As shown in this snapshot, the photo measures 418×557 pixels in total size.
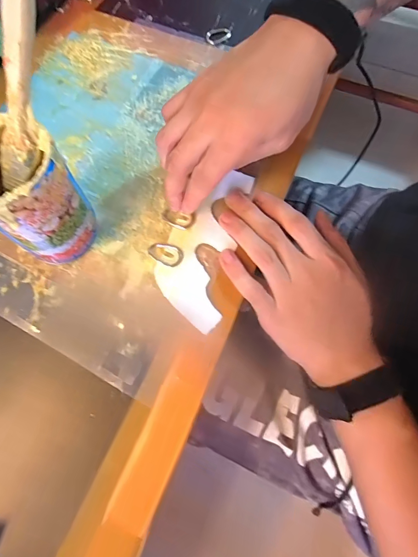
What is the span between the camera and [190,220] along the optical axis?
315 millimetres

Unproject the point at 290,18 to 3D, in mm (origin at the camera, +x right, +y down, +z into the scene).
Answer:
(57, -179, 221)

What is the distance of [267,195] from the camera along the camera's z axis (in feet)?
1.03

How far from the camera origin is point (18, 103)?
0.18 meters

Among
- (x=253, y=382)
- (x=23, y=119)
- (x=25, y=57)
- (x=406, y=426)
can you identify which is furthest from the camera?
(x=253, y=382)

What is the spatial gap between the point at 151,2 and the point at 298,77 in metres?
0.30

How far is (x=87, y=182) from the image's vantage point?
32.4cm

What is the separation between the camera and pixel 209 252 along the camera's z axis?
12.36 inches

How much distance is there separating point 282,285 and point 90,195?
0.615 feet

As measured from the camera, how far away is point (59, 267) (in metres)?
0.31

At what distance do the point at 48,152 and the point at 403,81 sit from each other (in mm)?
1567

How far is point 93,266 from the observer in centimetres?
30.6

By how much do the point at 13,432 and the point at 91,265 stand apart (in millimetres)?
133

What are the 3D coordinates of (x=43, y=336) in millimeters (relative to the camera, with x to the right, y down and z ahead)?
(-135, 43, 296)

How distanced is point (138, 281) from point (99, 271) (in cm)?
3.5

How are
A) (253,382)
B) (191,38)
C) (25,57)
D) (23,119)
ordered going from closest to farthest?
(25,57), (23,119), (191,38), (253,382)

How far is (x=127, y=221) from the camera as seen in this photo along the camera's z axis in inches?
12.48

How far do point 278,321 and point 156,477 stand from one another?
0.14 metres

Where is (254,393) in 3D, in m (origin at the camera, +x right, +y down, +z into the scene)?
(0.048, 0.123, 0.466)

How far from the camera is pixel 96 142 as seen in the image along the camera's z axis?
1.093ft

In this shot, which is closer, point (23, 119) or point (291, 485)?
point (23, 119)

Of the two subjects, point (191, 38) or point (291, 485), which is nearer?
point (191, 38)
